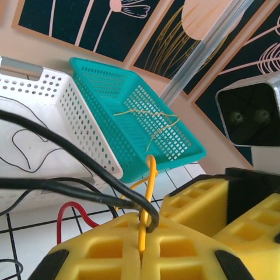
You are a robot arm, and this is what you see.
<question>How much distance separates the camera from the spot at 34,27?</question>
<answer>515 millimeters</answer>
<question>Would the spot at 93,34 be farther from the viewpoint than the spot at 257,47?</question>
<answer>no</answer>
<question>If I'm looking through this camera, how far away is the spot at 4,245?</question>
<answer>291 millimeters</answer>
